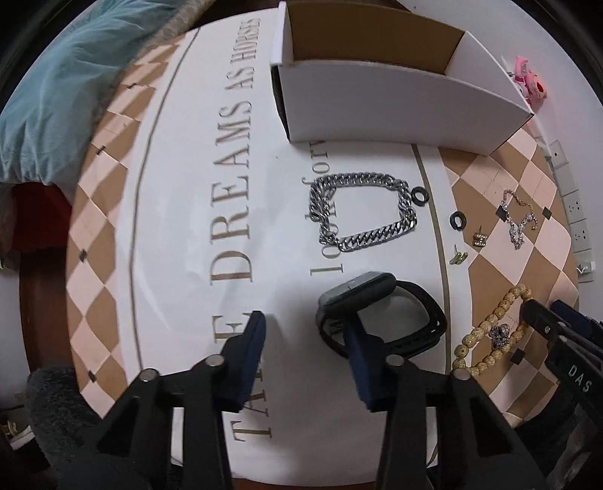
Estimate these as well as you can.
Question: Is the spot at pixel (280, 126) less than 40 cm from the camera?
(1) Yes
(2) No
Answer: (1) Yes

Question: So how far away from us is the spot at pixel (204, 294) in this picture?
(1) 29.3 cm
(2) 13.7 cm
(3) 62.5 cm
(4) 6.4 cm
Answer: (2) 13.7 cm

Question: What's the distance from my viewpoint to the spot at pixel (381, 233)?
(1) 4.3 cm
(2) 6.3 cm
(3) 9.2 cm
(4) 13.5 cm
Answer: (4) 13.5 cm

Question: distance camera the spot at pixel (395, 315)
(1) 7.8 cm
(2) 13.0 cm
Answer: (2) 13.0 cm

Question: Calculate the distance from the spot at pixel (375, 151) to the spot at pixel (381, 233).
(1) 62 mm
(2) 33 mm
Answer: (1) 62 mm

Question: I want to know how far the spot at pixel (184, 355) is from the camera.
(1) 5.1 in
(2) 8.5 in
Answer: (1) 5.1 in

